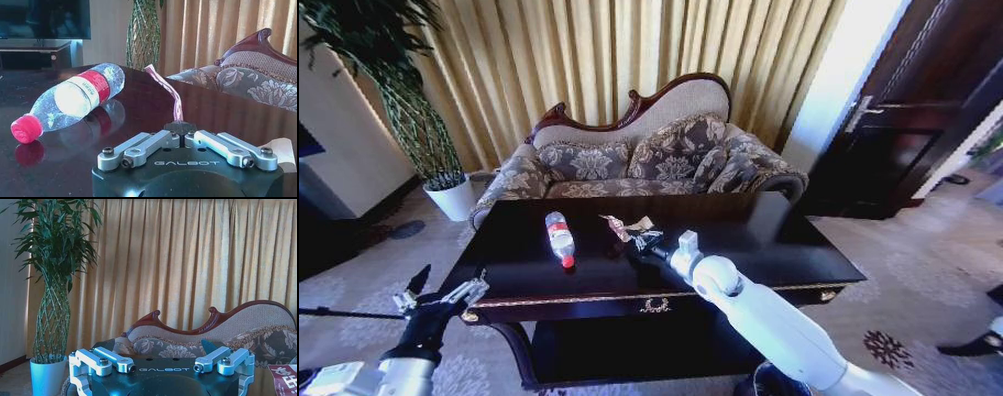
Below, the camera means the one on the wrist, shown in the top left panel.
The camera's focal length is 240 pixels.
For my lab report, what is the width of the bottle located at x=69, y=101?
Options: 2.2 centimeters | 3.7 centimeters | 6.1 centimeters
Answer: 6.1 centimeters
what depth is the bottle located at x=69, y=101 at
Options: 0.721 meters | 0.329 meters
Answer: 0.329 meters
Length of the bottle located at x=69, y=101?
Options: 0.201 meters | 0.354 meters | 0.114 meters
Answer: 0.201 meters
